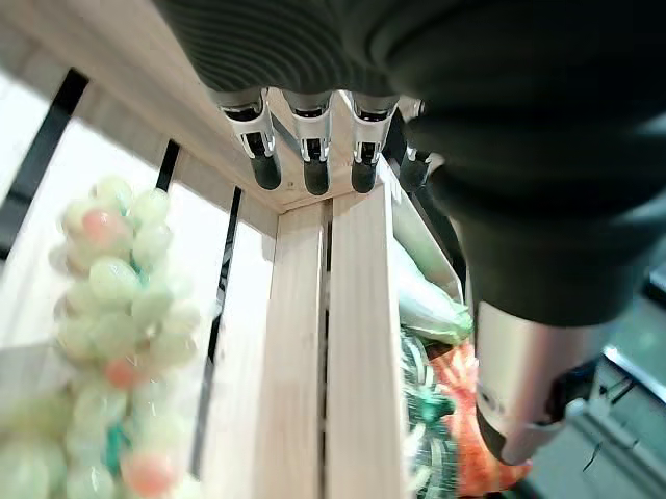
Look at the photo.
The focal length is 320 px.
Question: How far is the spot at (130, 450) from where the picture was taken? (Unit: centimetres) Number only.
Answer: 16.2

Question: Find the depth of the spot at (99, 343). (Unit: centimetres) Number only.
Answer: 18.0

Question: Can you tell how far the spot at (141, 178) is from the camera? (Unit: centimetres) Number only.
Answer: 24.4

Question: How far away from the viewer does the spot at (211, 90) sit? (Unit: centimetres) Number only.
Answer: 9.0

